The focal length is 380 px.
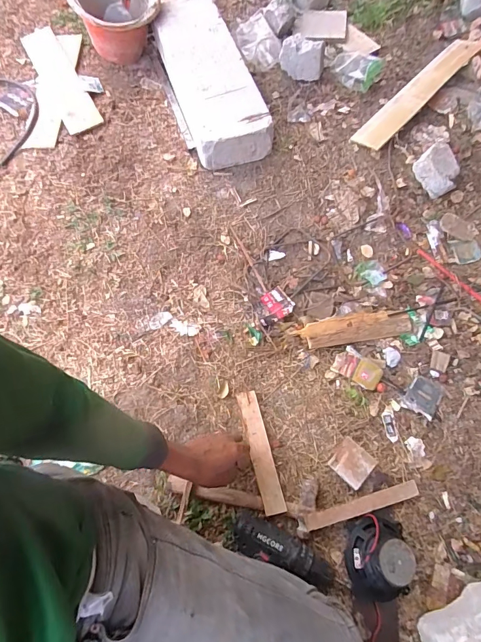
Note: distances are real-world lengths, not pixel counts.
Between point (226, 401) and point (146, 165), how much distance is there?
673 millimetres

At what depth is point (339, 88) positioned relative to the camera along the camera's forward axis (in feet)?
3.717

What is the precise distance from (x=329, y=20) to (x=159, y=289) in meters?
1.005

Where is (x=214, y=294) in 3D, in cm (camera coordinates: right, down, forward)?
(-6.2, -6.3, 90.2)

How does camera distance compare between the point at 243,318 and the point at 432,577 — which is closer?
the point at 432,577

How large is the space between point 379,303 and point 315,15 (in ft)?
3.165

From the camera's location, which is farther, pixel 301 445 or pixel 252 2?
pixel 252 2

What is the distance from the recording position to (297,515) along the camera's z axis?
26.55 inches

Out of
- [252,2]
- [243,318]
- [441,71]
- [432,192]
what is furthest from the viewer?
[252,2]

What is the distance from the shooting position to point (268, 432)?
2.489 ft

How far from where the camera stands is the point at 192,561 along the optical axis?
47.9 cm

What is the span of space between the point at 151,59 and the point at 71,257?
0.730 metres

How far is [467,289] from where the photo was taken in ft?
2.969

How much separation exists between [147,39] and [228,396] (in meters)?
1.133

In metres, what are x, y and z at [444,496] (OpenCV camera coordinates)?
(0.391, 0.336, 0.726)

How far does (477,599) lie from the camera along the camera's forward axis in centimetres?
60.2

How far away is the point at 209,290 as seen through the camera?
90.6 centimetres

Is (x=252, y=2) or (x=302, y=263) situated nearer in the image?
(x=302, y=263)

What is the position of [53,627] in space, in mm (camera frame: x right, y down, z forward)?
(-151, 247, 309)

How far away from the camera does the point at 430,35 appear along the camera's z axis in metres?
1.186

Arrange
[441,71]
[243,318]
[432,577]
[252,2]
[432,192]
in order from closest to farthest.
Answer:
1. [432,577]
2. [243,318]
3. [432,192]
4. [441,71]
5. [252,2]

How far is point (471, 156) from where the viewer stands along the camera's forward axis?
1.030 meters

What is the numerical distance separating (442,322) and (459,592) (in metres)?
0.522
